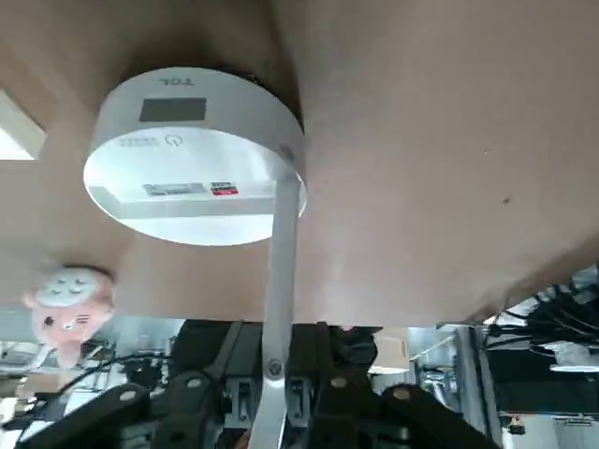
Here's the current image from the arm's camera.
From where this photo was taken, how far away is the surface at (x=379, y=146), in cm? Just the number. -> 22
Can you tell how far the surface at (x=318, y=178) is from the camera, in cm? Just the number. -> 25
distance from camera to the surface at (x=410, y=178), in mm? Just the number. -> 251
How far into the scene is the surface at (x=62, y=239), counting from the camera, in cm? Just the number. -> 37
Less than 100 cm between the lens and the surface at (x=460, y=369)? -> Yep.
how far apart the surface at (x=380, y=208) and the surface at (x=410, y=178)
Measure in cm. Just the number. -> 4
